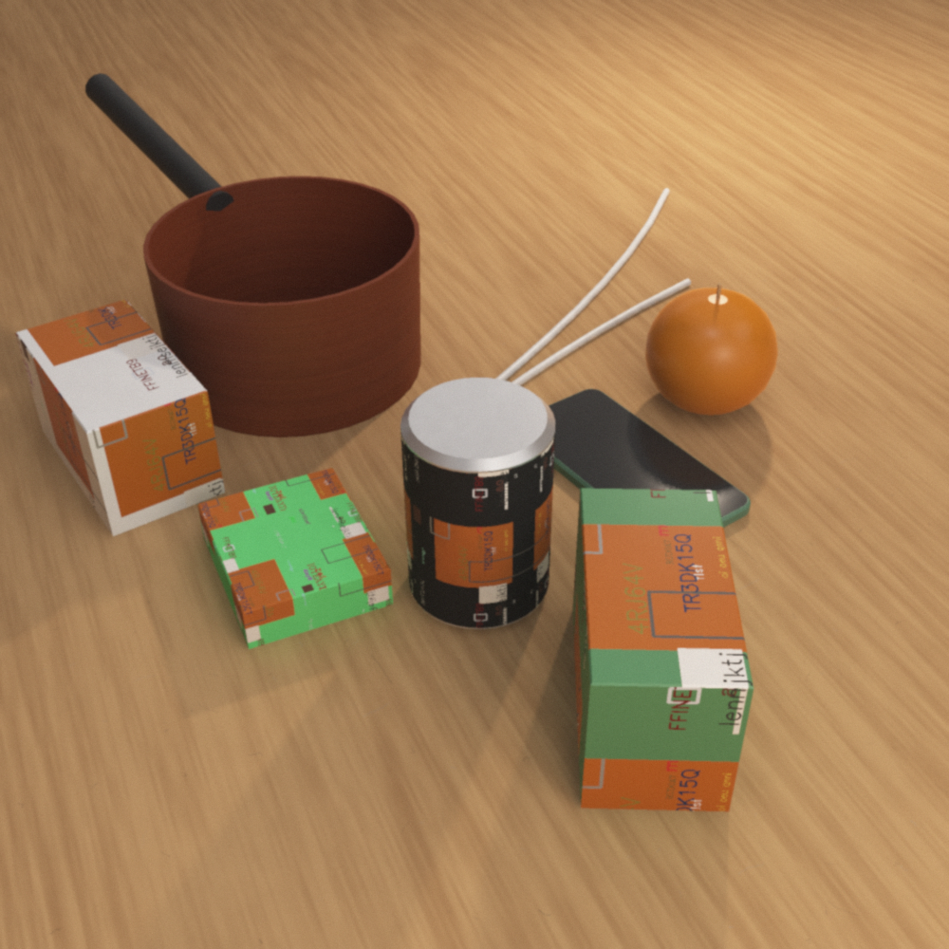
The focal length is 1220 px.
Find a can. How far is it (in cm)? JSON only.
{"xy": [478, 501], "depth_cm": 56.4}
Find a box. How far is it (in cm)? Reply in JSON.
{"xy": [294, 557], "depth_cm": 62.6}
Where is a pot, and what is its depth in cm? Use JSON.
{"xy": [280, 260], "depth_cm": 85.4}
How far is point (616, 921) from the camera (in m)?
0.494
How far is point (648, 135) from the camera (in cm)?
110.4
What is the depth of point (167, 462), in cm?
67.3
